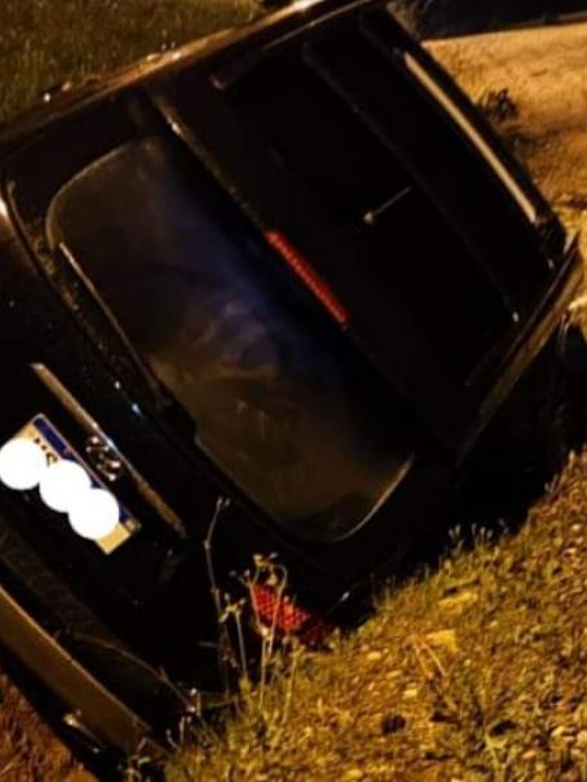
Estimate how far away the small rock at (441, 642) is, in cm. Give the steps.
Endpoints: (424, 639), (457, 639)
Physical span ≈ 9.9 cm
Span in the image = 457 - 424 = 33 px
Focal length ≈ 1390 px
Depth = focal length * physical span / span in the image = 1390 * 9.9 / 33 = 417.0 cm
